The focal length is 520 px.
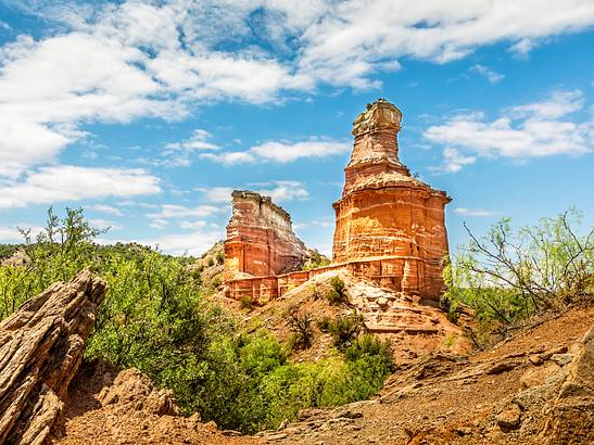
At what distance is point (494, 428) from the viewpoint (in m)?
7.21

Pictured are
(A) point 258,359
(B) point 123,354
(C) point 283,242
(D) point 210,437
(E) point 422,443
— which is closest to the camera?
(E) point 422,443

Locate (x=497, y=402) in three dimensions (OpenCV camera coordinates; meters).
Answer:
(3.12, 2.80, 8.32)

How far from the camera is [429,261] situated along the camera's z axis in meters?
38.0

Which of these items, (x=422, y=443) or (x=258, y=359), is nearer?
(x=422, y=443)

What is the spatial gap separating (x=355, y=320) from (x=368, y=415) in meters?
22.1

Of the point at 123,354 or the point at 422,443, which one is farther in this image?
the point at 123,354

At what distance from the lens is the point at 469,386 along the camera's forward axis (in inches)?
409

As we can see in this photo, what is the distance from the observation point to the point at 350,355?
29472mm

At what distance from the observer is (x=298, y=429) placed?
11.4 meters

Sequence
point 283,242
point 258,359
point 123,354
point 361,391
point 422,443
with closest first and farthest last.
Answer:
point 422,443, point 123,354, point 361,391, point 258,359, point 283,242

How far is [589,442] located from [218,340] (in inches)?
529

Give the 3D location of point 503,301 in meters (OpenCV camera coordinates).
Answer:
(9.61, 3.69, 25.00)

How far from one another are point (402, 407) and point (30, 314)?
8.19m

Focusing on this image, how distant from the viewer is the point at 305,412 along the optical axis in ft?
41.1

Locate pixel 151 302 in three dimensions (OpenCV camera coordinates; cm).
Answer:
(-450, 247, 1588)

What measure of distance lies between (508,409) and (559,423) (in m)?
1.32

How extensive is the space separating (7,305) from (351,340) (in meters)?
21.4

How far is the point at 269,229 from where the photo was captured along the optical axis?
56206 mm

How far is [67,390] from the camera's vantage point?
11.0m

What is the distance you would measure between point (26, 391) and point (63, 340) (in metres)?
1.77

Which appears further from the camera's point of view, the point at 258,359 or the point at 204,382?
the point at 258,359

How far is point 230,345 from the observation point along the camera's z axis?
19.3 m
